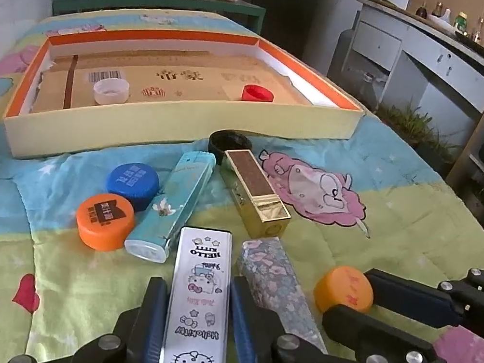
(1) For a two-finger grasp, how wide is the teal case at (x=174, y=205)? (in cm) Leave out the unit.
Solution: 2.0
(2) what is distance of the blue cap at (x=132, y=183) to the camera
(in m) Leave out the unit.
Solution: 0.158
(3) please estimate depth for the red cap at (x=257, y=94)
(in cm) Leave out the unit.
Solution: 27.5
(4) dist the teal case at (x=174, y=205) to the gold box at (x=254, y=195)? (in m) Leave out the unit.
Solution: 0.043
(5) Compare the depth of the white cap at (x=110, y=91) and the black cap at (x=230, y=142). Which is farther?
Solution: white cap
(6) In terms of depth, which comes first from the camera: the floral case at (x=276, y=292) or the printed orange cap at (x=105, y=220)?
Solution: floral case
